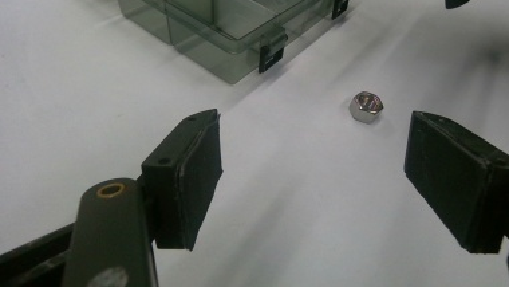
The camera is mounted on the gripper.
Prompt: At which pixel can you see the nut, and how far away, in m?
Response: [366, 106], 0.21 m

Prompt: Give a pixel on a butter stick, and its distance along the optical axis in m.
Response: I can't tell, because I don't see any butter stick.

